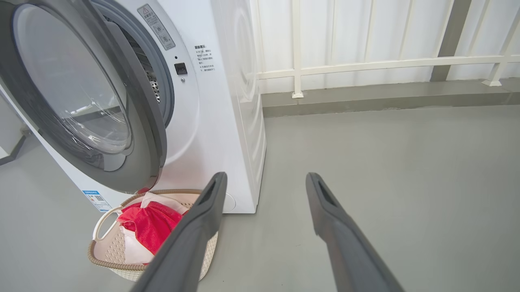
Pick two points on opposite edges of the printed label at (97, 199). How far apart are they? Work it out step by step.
Physical size ≈ 10.3 cm
Endpoints: (89, 190), (107, 211)
Apparent size = √((107 − 89)² + (211 − 190)²) = 28 px
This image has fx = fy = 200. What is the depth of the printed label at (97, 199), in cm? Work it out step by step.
Distance from the camera = focal length × physical size / apparent size = 200 × 10.3 / 28 = 73.6 cm
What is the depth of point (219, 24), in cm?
38.8
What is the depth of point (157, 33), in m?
0.40
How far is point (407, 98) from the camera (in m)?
1.20
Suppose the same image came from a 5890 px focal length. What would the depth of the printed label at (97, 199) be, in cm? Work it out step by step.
Distance from the camera = focal length × physical size / apparent size = 5890 × 10.3 / 28 = 2166.7 cm
